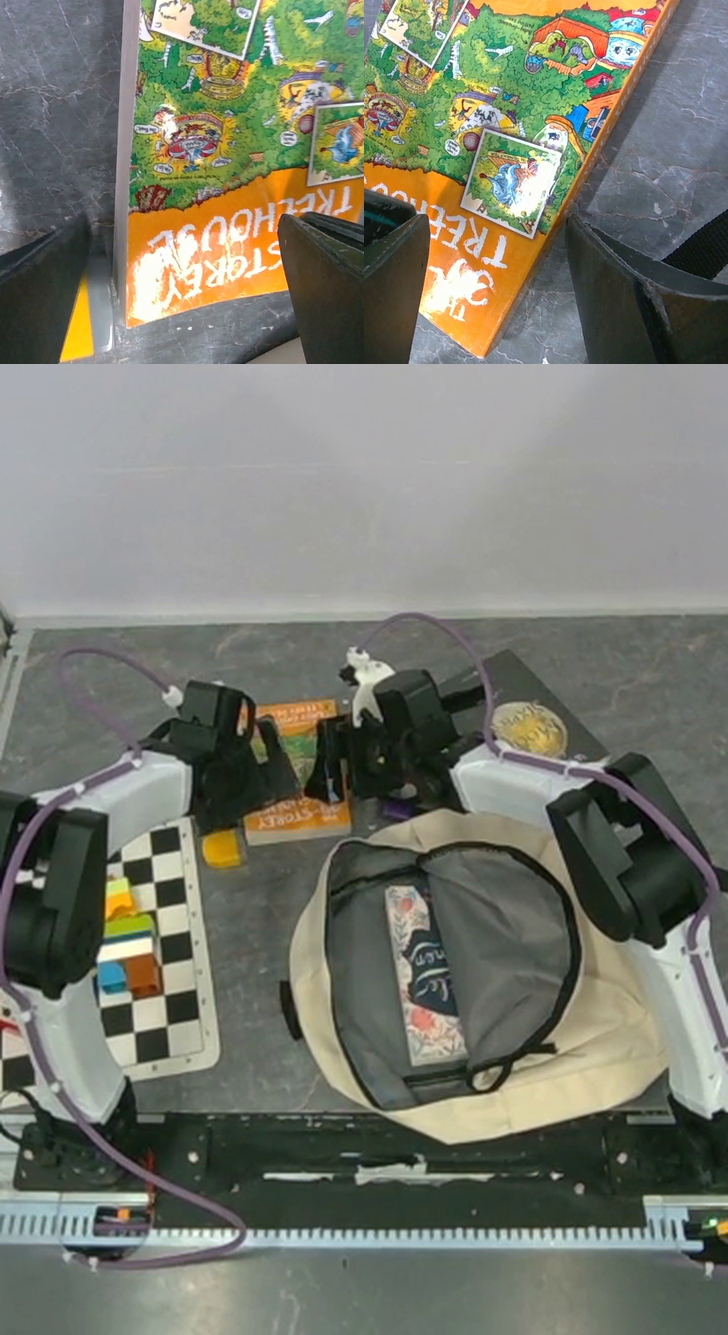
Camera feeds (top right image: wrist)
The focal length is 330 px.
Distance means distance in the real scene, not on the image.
The distance separating pixel (419, 85) and pixel (639, 136) is roughly 11 cm.
The depth of pixel (460, 301) is 15 cm.
Going straight from pixel (460, 301) to pixel (515, 34) covers 12 cm.
In camera coordinates, pixel (515, 34) has a depth of 14 cm.
As far as I can tell, pixel (529, 131) is 14 cm from the camera.
